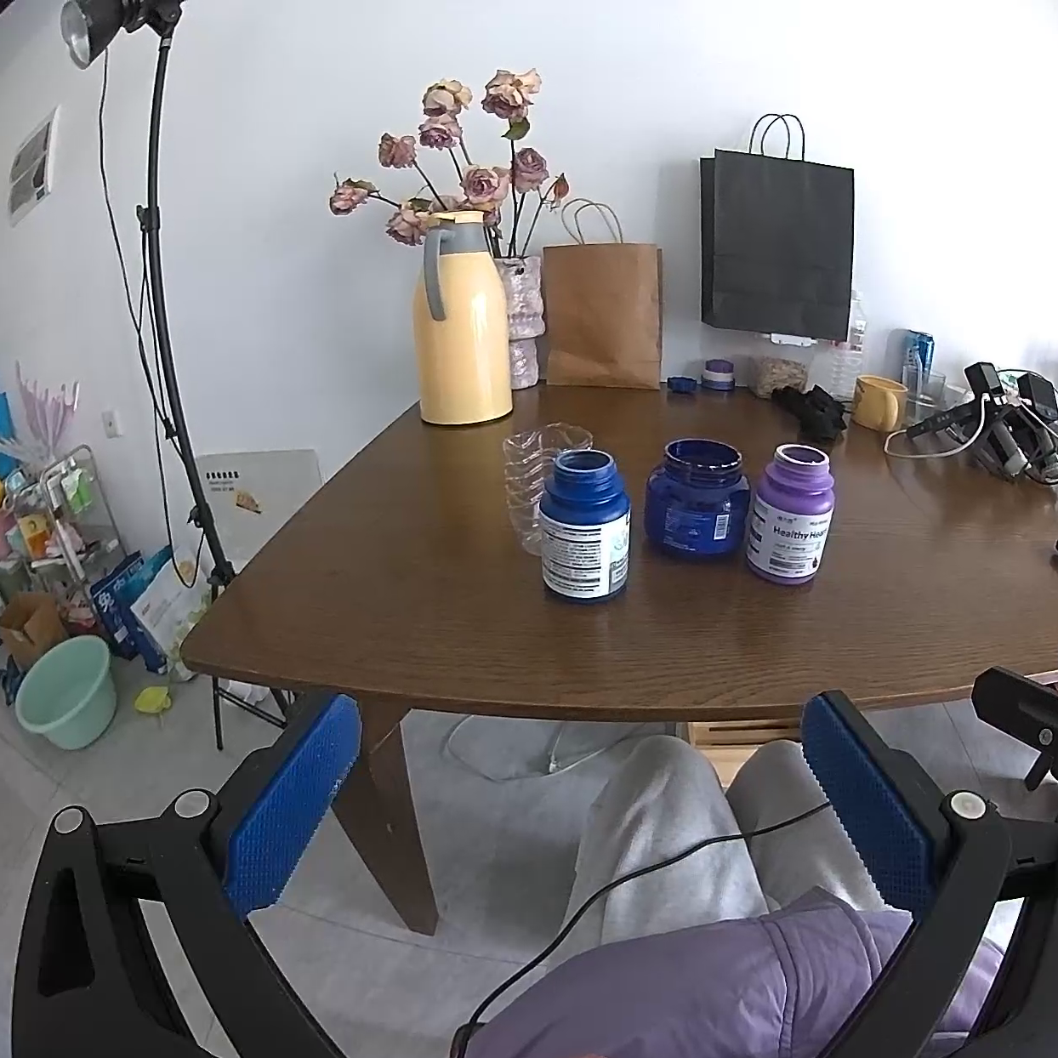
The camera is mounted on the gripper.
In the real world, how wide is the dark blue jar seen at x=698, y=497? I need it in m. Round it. Roughly 0.08 m
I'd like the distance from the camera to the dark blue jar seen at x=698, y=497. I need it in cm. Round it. Roughly 38 cm
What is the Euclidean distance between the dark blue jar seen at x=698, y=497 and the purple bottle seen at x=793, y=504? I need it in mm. Roughly 71 mm
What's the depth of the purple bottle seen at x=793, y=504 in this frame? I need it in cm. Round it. Roughly 35 cm
